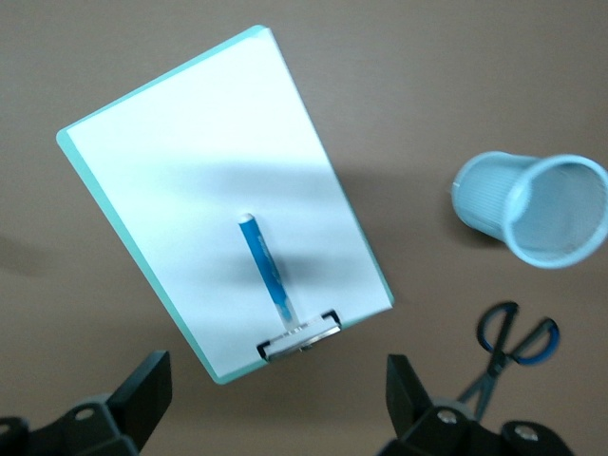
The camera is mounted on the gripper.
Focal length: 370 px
Query: How far do the arm's fingertips sit from the clipboard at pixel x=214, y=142?
Result: 24.8 centimetres.
Query: how far left or right do the fingers have to go to be in line with the blue marker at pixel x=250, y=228
Result: 4.2 centimetres to the left.
Query: How far off is the blue marker from whoever took this picture?
Result: 36.1 centimetres.
